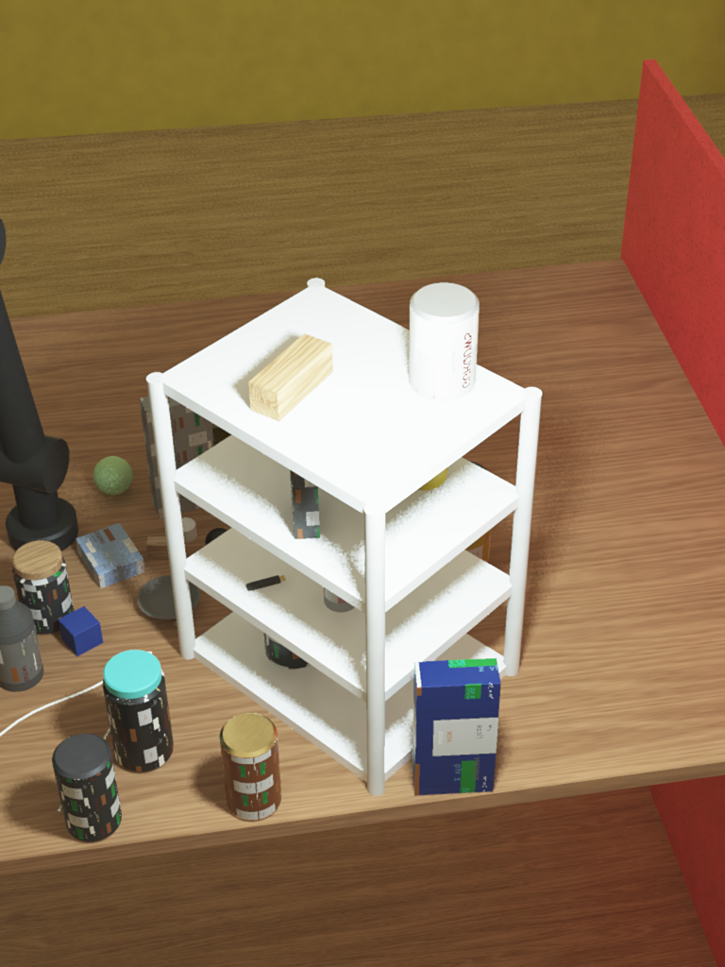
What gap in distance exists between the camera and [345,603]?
1.85 meters

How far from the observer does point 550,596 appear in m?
2.10

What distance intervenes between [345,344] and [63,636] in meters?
0.58

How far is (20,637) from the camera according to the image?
1.92 metres

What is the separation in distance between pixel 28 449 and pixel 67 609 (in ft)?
0.72

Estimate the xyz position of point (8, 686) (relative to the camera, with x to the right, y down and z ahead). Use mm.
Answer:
(-450, 258, 1971)

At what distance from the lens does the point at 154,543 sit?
214.8cm

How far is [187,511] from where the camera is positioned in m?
2.24

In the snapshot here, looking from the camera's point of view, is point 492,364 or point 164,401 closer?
point 164,401

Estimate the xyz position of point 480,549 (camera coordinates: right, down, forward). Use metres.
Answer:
(0.159, 0.089, 2.099)

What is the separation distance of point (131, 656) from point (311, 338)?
435 millimetres

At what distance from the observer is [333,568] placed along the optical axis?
1706 millimetres

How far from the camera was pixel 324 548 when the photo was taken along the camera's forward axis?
5.678ft

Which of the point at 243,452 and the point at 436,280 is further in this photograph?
the point at 436,280

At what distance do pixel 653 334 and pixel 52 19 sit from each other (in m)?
2.82

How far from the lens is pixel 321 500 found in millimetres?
1793
